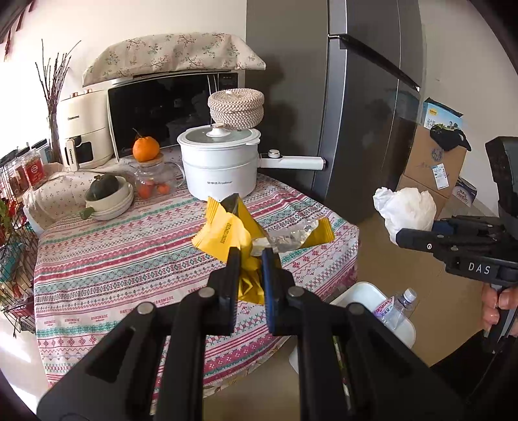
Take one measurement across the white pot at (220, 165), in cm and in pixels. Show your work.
Real span ≈ 20.5 cm
Edge pixels: (182, 161), (257, 166)
Apparent span = √((257 - 182)² + (166 - 161)²) = 75 px
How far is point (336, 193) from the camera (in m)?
0.662
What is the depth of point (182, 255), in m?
0.402
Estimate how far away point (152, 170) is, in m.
0.532
